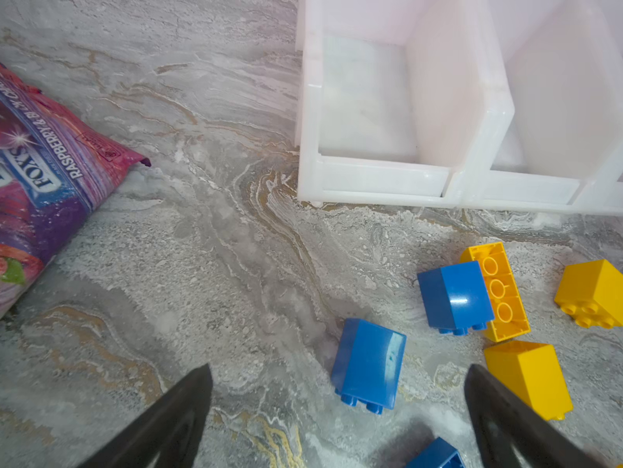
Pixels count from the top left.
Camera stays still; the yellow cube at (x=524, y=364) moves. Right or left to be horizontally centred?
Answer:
left
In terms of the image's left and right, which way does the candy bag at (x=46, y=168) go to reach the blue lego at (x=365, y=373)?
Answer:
right
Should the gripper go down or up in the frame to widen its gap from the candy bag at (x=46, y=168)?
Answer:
down
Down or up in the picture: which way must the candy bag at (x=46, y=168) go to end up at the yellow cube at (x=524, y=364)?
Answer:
down
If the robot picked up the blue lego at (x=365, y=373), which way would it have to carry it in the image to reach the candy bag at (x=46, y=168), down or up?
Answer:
up
